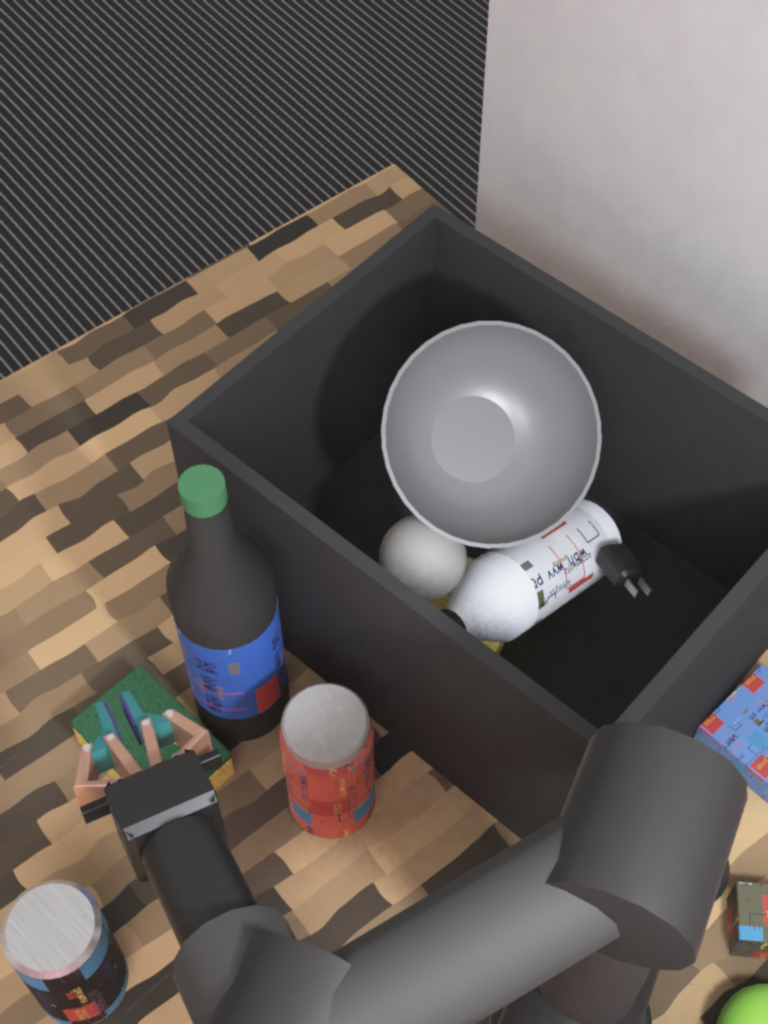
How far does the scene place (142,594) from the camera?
1.22 m

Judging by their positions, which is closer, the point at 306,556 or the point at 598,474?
the point at 306,556

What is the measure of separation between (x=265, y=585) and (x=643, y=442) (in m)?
0.35

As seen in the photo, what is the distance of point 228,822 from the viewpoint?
1.11 meters

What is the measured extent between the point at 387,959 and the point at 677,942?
138mm

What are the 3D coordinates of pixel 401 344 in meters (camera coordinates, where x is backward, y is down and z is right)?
(-1.248, -0.145, 0.015)

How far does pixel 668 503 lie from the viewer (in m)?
1.20

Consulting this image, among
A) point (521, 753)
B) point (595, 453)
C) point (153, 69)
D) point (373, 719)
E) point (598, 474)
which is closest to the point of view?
point (521, 753)

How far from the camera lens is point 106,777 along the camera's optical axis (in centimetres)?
113.0

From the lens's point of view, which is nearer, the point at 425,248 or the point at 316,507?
the point at 425,248

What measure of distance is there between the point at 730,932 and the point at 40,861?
0.52m

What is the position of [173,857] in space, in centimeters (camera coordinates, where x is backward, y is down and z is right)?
(-77.5, 18.6, -11.3)

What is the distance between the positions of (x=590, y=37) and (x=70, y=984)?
956mm

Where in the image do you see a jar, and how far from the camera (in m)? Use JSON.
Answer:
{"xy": [328, 760], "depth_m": 0.985}

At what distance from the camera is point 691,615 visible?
1.21 metres

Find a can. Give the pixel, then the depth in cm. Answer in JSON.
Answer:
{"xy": [65, 952], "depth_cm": 93.0}

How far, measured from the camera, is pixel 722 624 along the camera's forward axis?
3.119 ft

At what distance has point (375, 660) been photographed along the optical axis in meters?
1.07

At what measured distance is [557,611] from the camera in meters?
1.21
